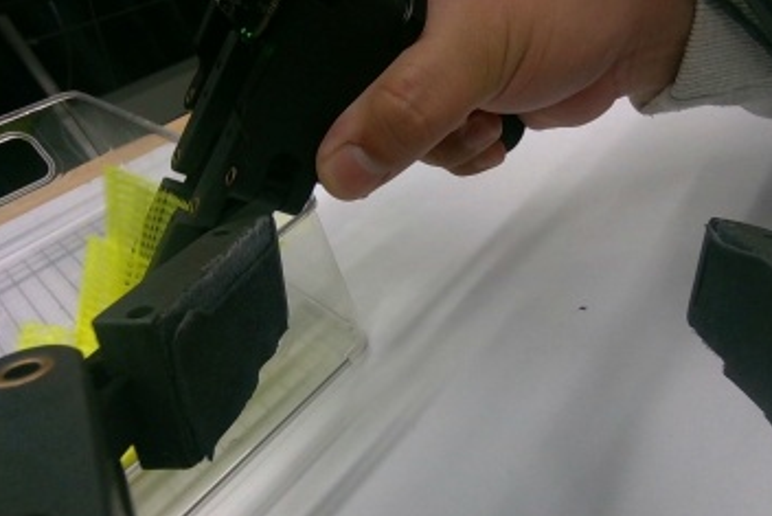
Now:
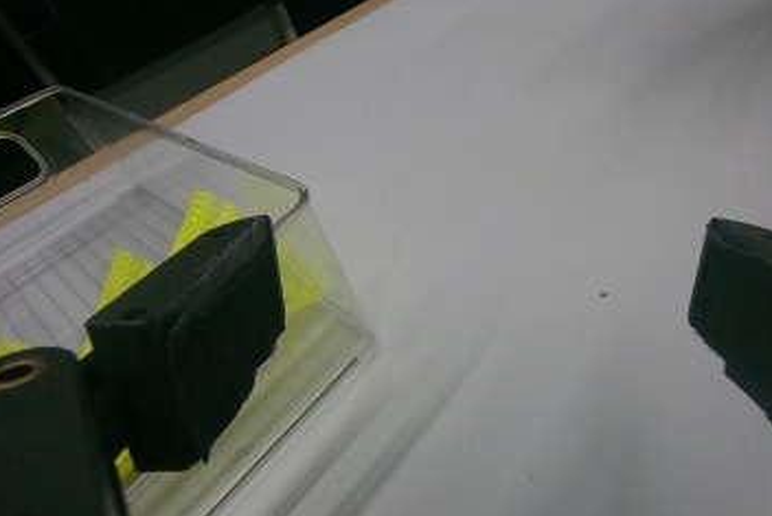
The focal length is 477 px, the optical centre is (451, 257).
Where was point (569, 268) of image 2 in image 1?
[552, 283]
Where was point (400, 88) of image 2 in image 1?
hidden
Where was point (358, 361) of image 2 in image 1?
[350, 361]
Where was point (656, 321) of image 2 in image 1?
[631, 334]
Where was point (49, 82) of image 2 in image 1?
[48, 87]
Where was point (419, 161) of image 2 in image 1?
[415, 178]
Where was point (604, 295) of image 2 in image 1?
[583, 308]
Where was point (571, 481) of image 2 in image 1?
[546, 477]
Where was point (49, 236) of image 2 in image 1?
[50, 234]
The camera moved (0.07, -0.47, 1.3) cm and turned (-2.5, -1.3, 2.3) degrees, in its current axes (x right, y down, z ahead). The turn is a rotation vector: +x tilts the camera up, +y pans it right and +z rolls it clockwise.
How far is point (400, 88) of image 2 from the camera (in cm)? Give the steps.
Same point in image 1: hidden, so can't triangulate
Depth by eye ≈ 36.9 cm
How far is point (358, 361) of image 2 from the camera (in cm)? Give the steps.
Same point in image 1: (350, 361)
Lens distortion: small
Without the rotation = (350, 361) rotated by (2.5, 1.3, -2.3) degrees = (366, 343)
Disparity in y = 343 - 361 = -18 px
Pixels from centre = 343 - 257 = 86 px
Depth = (focal length * move down - pixels from centre * move ahead) / disparity = (477 * (-0.47) - 86 * 1.3) / (-18) = (-224.19 - 111.8) / (-18) = -335.99 / (-18) = 18.7 cm
